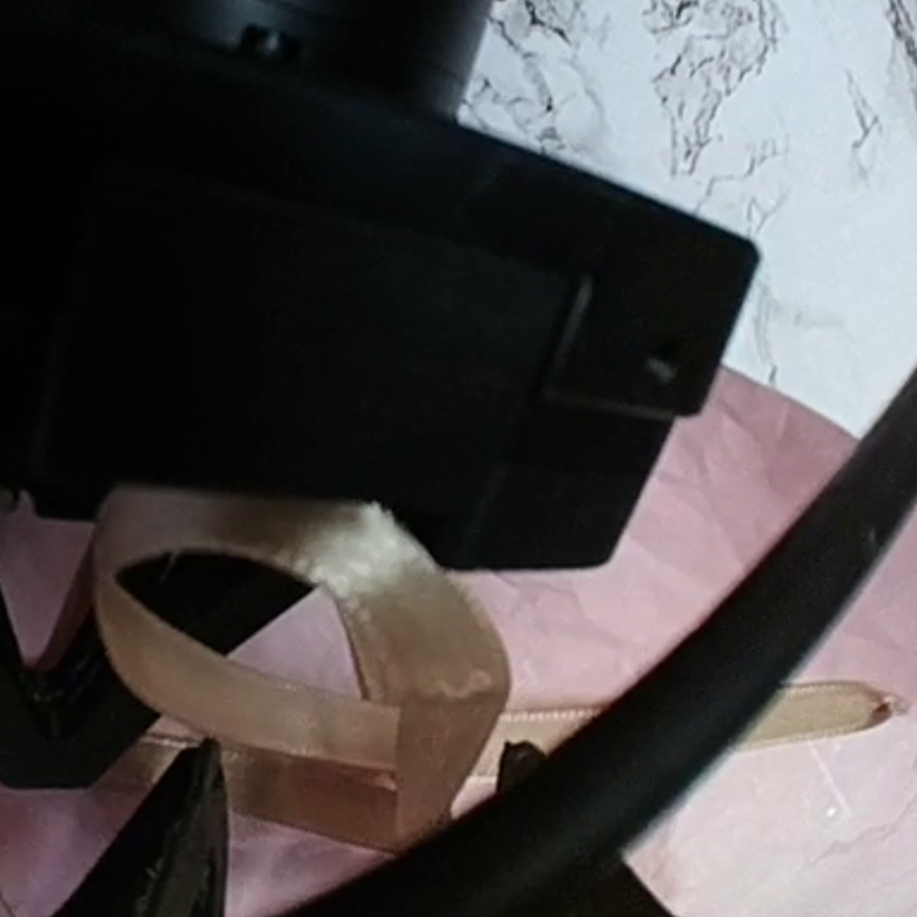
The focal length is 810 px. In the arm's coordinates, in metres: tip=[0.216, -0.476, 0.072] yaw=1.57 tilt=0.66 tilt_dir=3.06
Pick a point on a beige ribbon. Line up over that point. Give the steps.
Beige ribbon: at (275, 729)
Where the gripper would land: (342, 696)
Error right in the picture: about -0.010 m
Error up in the picture: about 0.011 m, ignoring height (the point only appears below the landing spot because of the viewpoint)
Picture right, in the arm's axes = (cos(yaw), sin(yaw)) = (cos(1.57), sin(1.57)) = (0.001, 1.000)
Picture up, in the arm's axes = (-sin(yaw), cos(yaw)) = (-1.000, 0.001)
Move = error right * picture right + error up * picture up = -0.010 * (0.001, 1.000) + 0.011 * (-1.000, 0.001) = (-0.011, -0.010) m
New position = tip + move = (0.216, -0.476) + (-0.011, -0.010) = (0.205, -0.486) m
Length of the move = sqrt((-0.011)^2 + (-0.010)^2) = 0.015 m
Already lined up (within 0.02 m)? 0.015 < 0.02, so yes
